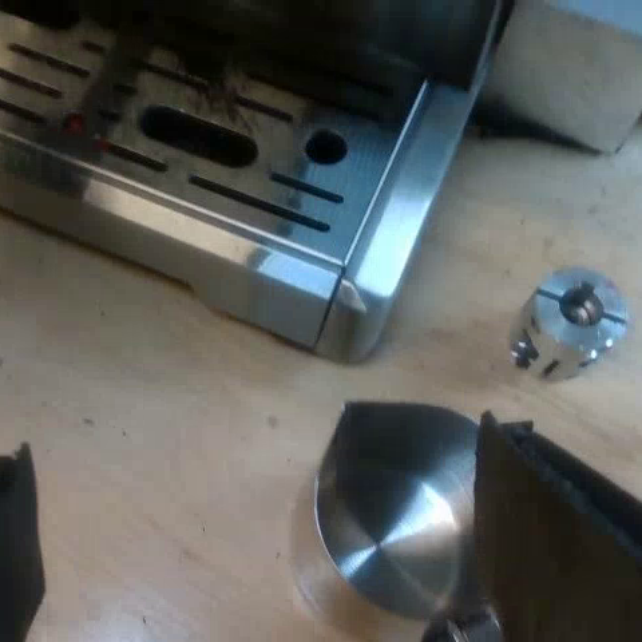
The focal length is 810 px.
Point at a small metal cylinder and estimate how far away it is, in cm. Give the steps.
Pixel: (570, 323)
Edge pixels: (529, 368), (609, 280)
Span in pixels = sqrt((609 - 529)^2 + (368 - 280)^2) = 119 px
True span ≈ 5.3 cm
Distance from the camera = focal length * true span / span in pixels = 810 * 5.3 / 119 = 36.1 cm
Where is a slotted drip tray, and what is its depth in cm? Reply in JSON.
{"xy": [242, 261], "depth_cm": 35.6}
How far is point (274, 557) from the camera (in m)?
0.359
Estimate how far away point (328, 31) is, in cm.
39.2
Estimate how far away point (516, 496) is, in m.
0.101
